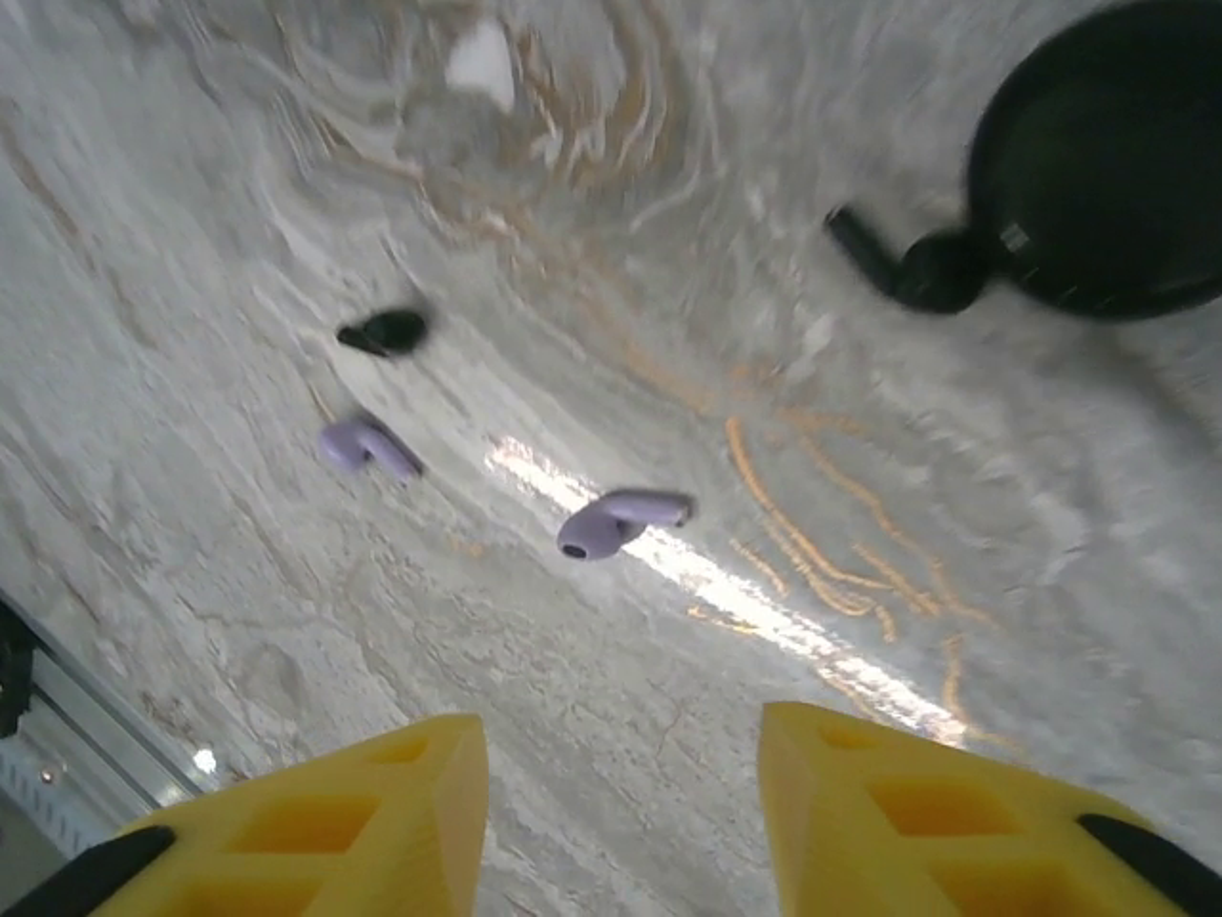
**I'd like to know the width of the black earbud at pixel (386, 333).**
It's about 1.3cm across.

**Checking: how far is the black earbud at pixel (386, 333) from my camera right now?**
Estimated at 19.8cm.

